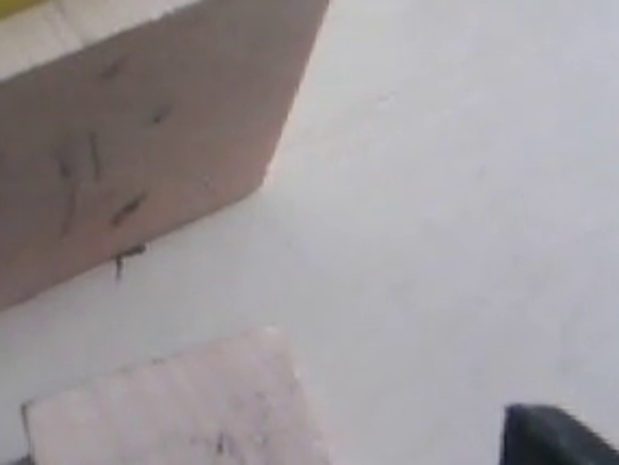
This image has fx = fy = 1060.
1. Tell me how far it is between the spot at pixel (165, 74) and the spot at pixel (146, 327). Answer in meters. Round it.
Approx. 0.07 meters.
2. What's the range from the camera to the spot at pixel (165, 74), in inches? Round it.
Approx. 5 inches.
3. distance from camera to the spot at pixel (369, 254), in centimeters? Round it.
Approx. 21 centimeters.
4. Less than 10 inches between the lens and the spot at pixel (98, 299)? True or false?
True.
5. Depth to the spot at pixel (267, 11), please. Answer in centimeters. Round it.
Approx. 14 centimeters.
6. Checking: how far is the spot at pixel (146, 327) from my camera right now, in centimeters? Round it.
Approx. 19 centimeters.
